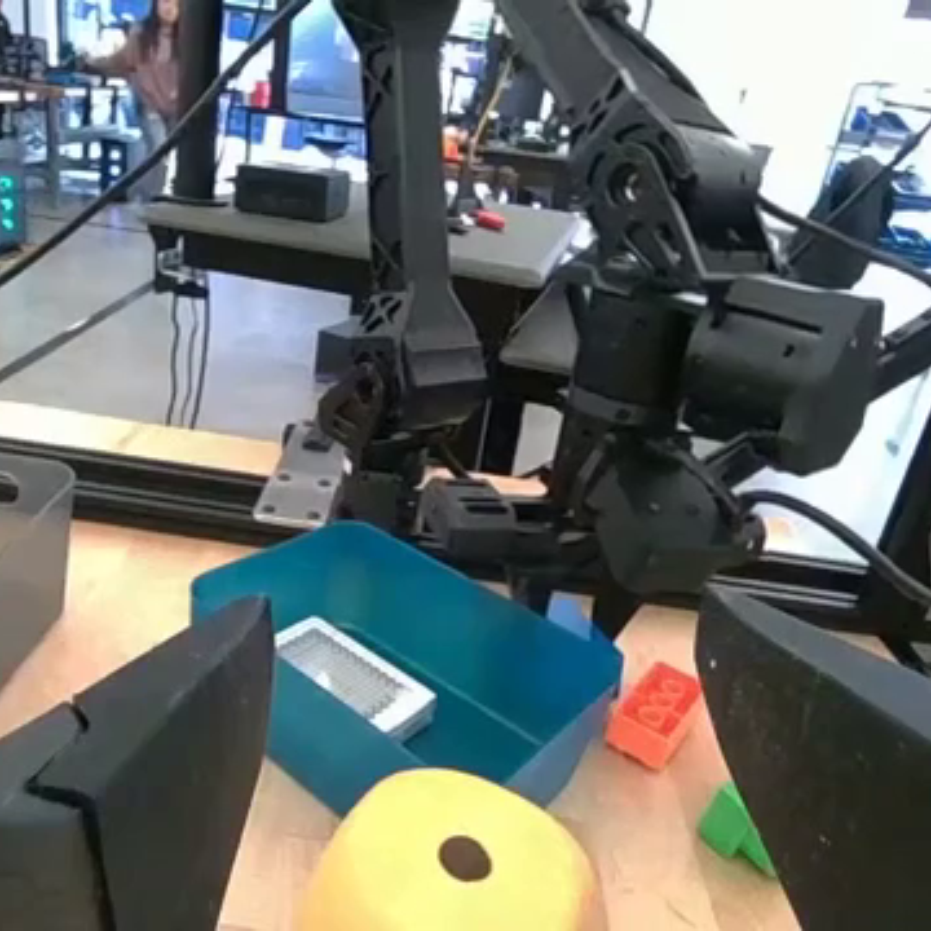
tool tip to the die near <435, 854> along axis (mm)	103
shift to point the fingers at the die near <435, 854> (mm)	left by 0 and down by 140
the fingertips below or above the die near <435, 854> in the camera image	above
